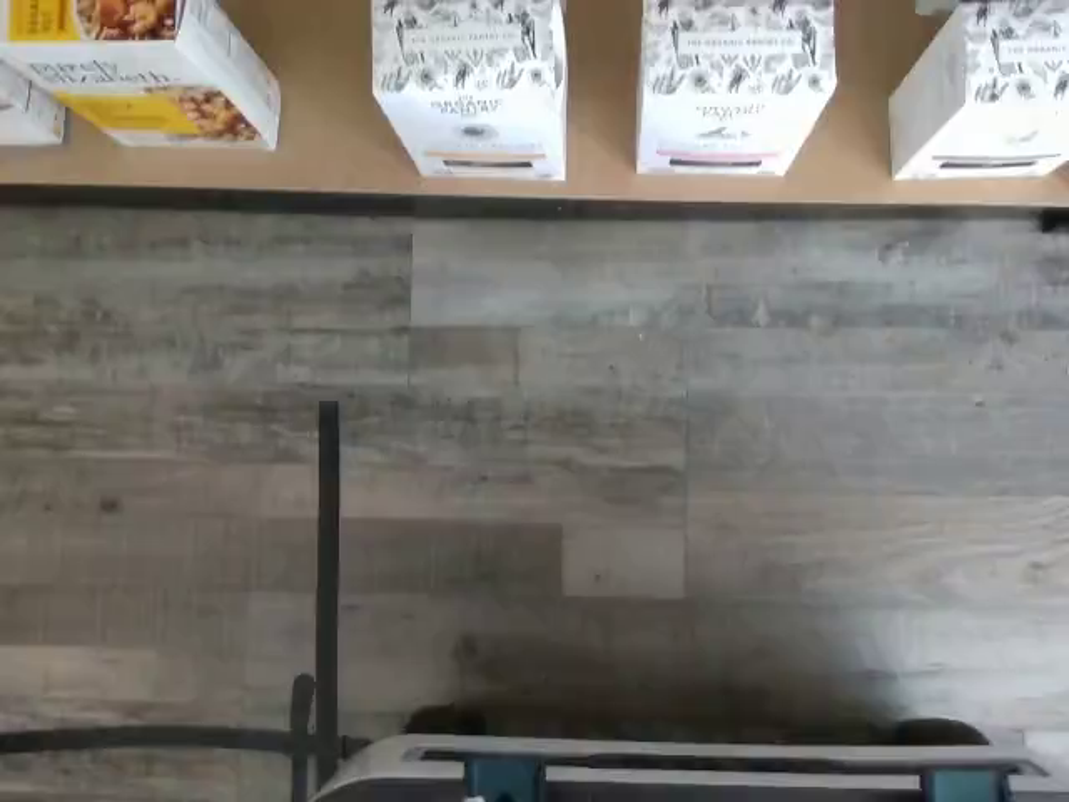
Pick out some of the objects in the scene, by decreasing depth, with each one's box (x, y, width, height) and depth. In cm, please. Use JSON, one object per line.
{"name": "white patterned box", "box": [0, 62, 65, 83], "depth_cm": 80.4}
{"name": "yellow white cereal box", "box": [0, 0, 281, 149], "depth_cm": 68.7}
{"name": "white patterned box", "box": [371, 0, 195, 180], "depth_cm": 64.9}
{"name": "white patterned box", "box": [636, 0, 201, 175], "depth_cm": 64.3}
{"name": "white patterned box", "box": [889, 0, 180, 179], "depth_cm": 63.8}

